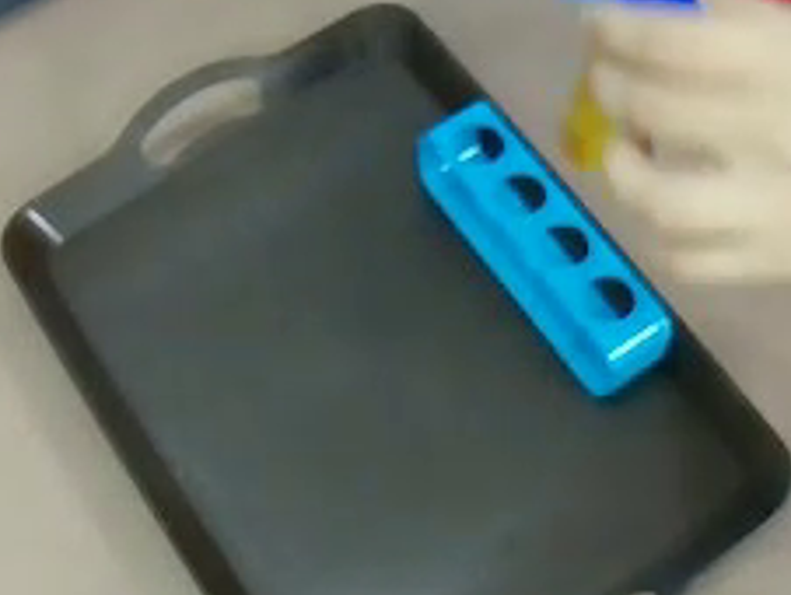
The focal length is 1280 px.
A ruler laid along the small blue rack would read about 17.3 cm.
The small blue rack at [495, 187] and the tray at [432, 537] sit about 18.6 cm from each other.
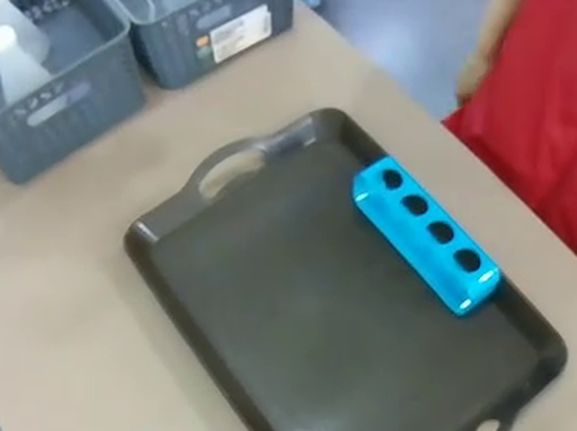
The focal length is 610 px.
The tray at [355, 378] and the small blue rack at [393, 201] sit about 17.4 cm from each other.
